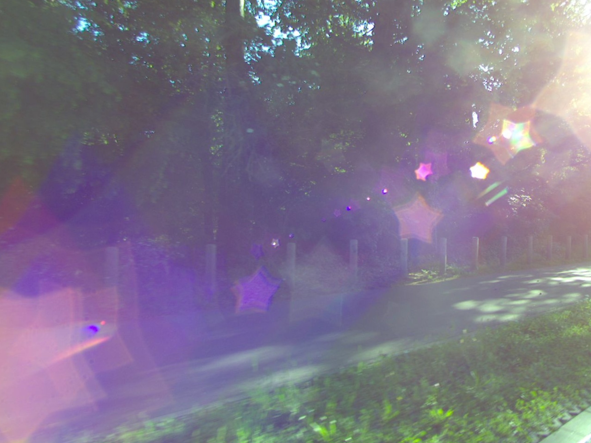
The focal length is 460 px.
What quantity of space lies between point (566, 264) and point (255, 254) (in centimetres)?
1045

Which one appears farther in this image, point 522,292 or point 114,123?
point 522,292

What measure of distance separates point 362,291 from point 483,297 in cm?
224

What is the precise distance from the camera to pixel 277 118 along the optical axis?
779 cm

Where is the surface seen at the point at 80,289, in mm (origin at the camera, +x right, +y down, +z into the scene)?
(-3311, 1001, 7161)

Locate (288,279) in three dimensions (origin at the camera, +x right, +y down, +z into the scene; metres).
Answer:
(-0.12, 1.04, 8.49)

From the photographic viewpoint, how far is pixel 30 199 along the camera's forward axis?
38.3ft

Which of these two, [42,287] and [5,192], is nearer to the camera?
[42,287]

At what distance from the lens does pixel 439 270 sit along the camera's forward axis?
1172 centimetres

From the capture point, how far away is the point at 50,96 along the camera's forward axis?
20.5ft

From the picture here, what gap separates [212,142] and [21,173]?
3.23 metres

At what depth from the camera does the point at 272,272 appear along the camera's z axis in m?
9.88

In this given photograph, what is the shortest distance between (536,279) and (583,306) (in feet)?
13.3

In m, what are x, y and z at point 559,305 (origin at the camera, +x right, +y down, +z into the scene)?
(4.59, 1.41, 7.93)

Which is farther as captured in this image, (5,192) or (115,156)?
(5,192)

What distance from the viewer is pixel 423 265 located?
490 inches

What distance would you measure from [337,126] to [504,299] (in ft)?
22.1

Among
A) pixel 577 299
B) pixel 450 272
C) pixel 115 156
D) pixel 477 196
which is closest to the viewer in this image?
pixel 577 299

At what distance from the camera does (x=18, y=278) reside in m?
6.77

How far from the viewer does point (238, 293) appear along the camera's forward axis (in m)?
7.79

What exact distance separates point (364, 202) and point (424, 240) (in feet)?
12.2

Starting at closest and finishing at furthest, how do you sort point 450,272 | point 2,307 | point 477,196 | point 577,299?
point 2,307, point 577,299, point 450,272, point 477,196

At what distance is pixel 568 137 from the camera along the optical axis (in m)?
17.3
